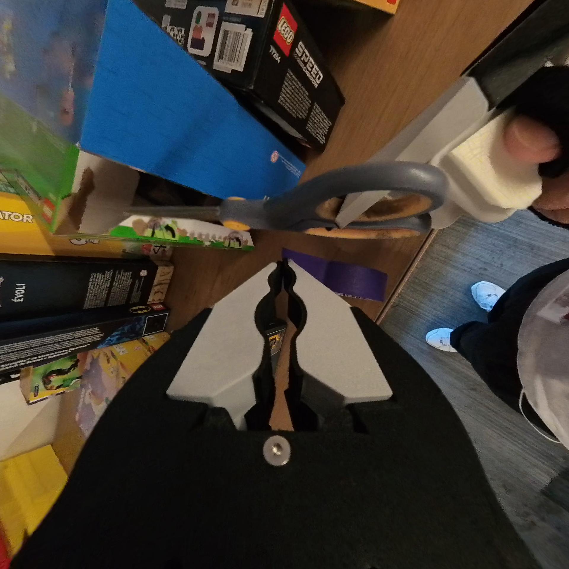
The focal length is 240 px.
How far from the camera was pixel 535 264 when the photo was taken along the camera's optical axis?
1055 millimetres

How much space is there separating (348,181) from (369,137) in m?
0.229

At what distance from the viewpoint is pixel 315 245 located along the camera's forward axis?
0.979 ft

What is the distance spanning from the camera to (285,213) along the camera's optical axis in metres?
0.115

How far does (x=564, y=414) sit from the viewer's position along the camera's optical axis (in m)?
0.288

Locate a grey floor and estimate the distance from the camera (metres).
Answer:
(498, 436), 1.150 metres

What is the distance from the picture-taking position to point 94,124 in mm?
128

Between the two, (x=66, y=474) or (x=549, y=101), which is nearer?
(x=549, y=101)

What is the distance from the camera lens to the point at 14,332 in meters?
0.264

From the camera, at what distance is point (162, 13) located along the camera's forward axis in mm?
201

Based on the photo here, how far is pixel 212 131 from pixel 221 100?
2.1 centimetres

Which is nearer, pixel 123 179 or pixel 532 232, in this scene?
pixel 123 179

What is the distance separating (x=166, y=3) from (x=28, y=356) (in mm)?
382

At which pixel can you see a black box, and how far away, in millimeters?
[261, 46], 162 millimeters

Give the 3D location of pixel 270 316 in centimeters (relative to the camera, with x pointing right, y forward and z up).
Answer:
(-0.6, 10.9, -1.5)

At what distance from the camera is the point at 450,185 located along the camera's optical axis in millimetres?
99

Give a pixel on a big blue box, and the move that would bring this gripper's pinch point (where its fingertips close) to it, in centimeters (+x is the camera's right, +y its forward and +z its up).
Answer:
(185, 107), offset (-6.5, 0.5, 10.2)

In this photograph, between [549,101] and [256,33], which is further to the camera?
[256,33]

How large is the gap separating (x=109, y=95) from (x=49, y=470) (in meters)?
0.983

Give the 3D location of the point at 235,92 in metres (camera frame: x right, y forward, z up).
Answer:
(-0.038, 0.188, 0.151)
